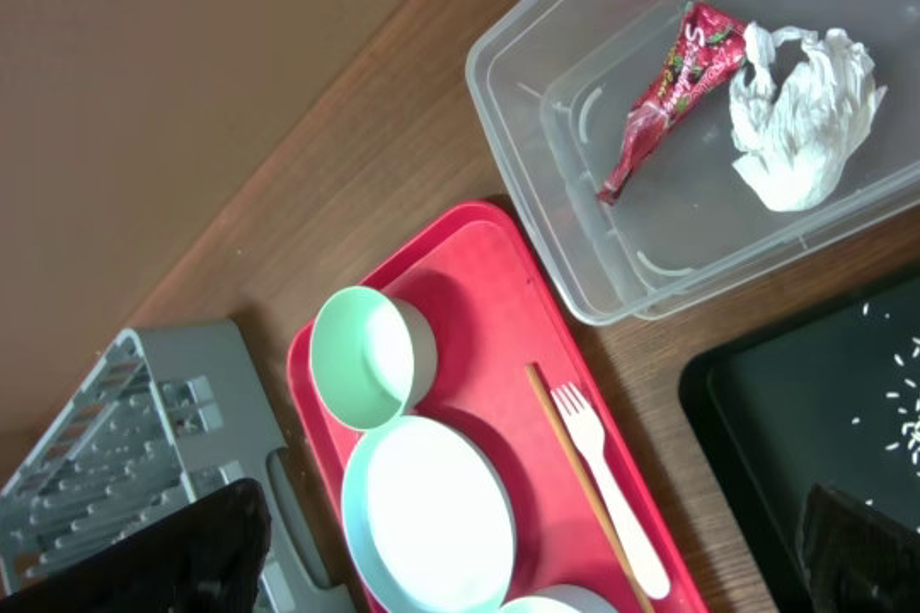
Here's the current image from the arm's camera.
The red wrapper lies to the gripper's right.
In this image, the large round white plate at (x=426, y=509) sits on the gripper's left.
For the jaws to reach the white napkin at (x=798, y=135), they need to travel 14.2 centimetres to the right, 3.1 centimetres up and 23.9 centimetres forward.
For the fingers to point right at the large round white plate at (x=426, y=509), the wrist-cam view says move down.
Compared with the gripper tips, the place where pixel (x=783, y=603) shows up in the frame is lower.
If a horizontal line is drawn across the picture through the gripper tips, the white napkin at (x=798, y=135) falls above it.
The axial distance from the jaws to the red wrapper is 30.4 centimetres.
